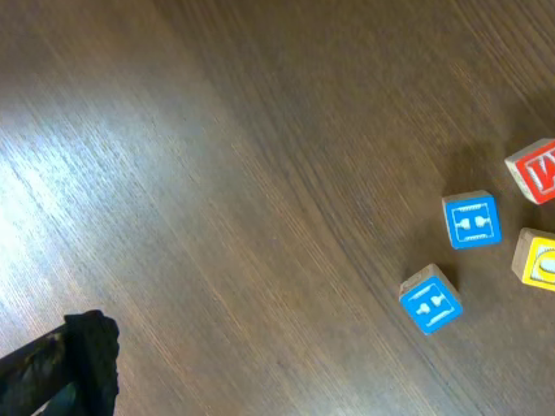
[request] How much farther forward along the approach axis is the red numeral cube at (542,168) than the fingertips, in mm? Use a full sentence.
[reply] The approach depth from the fingertips to the red numeral cube at (542,168) is about 159 mm.
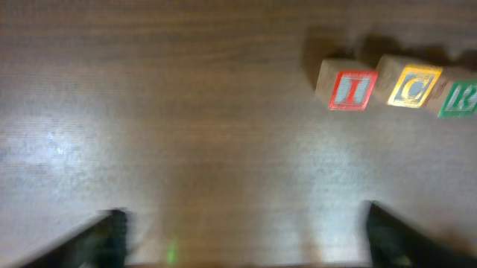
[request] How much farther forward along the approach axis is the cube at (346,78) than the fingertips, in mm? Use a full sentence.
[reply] The approach depth from the fingertips to the cube at (346,78) is about 101 mm.
